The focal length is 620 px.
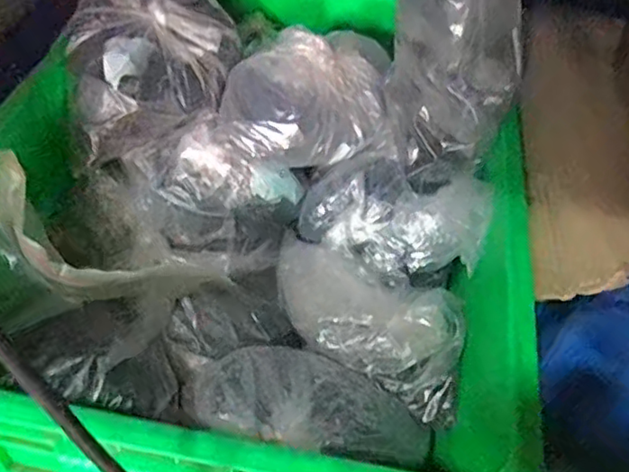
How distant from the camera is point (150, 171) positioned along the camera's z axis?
0.573 m

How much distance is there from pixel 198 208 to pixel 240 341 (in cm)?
13.1

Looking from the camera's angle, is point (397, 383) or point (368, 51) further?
point (368, 51)

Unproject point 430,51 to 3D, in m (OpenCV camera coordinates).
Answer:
(0.093, -0.147, 0.494)

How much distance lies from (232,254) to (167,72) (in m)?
0.174

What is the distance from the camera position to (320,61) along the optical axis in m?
0.580

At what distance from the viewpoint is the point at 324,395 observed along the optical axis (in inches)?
18.22

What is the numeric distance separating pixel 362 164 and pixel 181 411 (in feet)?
0.958

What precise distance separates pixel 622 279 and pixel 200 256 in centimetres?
34.2

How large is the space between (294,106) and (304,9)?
0.243 m

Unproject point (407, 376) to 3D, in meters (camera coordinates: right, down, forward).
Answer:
(0.075, 0.113, 0.493)

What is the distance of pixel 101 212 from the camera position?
0.565m

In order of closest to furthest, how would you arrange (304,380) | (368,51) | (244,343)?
(304,380)
(244,343)
(368,51)

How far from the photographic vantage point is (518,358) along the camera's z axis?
37.7 centimetres

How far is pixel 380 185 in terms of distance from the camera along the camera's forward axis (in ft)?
1.907

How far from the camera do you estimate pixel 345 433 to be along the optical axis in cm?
43.5

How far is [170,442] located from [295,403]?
0.475ft

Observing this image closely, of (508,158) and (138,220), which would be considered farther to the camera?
(138,220)

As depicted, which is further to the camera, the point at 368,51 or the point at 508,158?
the point at 368,51

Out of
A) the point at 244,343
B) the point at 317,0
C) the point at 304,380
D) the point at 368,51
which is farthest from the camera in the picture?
the point at 317,0

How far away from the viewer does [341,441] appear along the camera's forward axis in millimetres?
426

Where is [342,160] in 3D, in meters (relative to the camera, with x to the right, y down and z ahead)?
(0.028, -0.074, 0.603)

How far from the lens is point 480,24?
0.456 m
